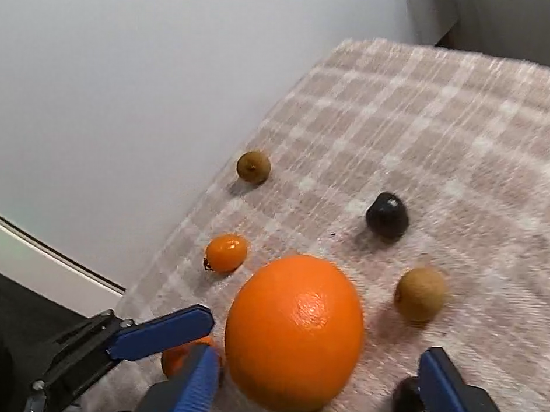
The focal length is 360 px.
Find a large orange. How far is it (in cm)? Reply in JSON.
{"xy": [294, 328], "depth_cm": 14.4}
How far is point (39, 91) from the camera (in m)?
0.196
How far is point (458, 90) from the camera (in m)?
0.226
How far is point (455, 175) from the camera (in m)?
0.199
